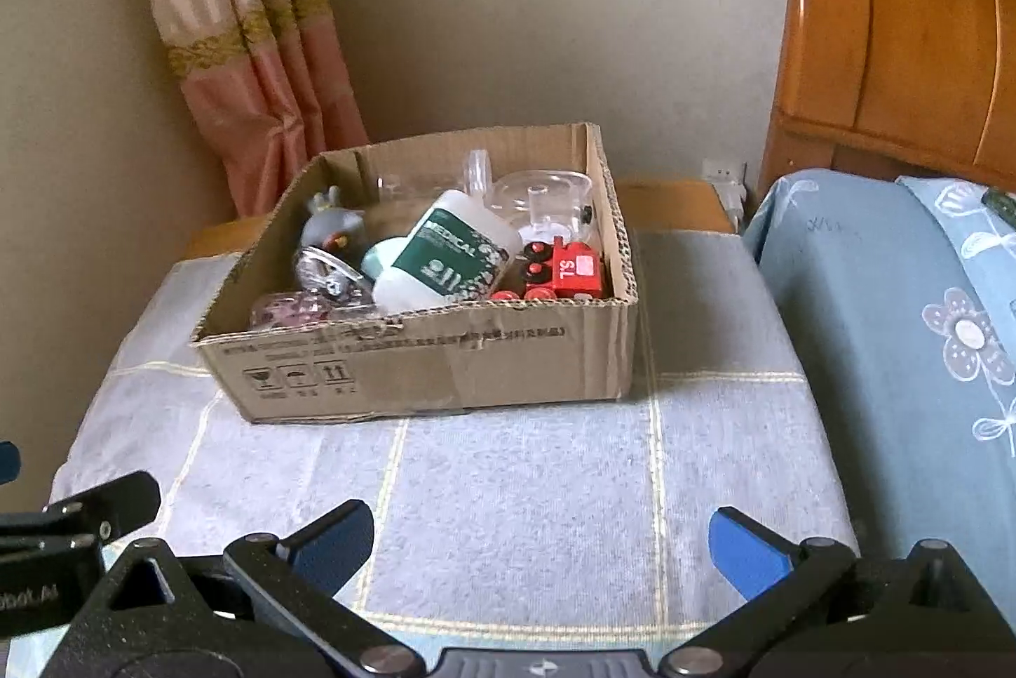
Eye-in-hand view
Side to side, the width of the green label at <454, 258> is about 5.5 cm.
